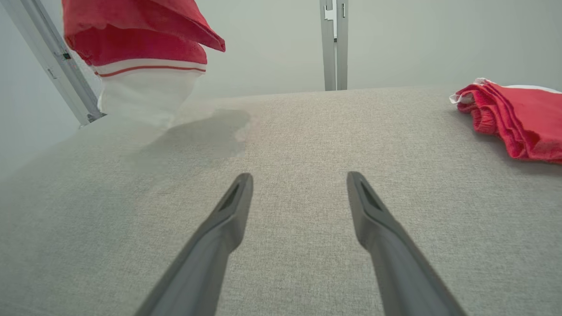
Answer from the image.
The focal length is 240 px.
Distance of the garment near column 143, row 45 relative to pixel column 99, row 236?
[A] 15.2 cm
[B] 54.4 cm
[C] 35.5 cm
[D] 23.2 cm

[D] 23.2 cm

Need to know the nearer one: pixel column 41, row 44 or the garment near column 143, row 45.
[A] the garment near column 143, row 45
[B] pixel column 41, row 44

[A] the garment near column 143, row 45

Distance between pixel column 289, row 65 and pixel column 552, row 216 please
[A] 73.1 cm
[B] 48.5 cm
[C] 21.4 cm
[D] 32.3 cm

[A] 73.1 cm

please estimate depth for pixel column 265, row 251
[A] 11.7 cm
[B] 6.2 cm
[C] 21.8 cm

[C] 21.8 cm

What's the depth to pixel column 333, row 61?
[A] 159.4 cm
[B] 75.5 cm
[C] 336.5 cm
[D] 35.8 cm

[B] 75.5 cm

depth of pixel column 99, row 236
[A] 5.8 cm
[B] 58.0 cm
[C] 12.4 cm
[D] 26.9 cm

[D] 26.9 cm

How far is pixel column 159, row 260 from where the picture was taken?
[A] 6.3 cm
[B] 12.2 cm
[C] 23.4 cm
[D] 44.8 cm

[C] 23.4 cm

Tell me the distance from the viewpoint to pixel column 289, row 65.
[A] 161.0 cm
[B] 38.8 cm
[C] 79.0 cm

[C] 79.0 cm

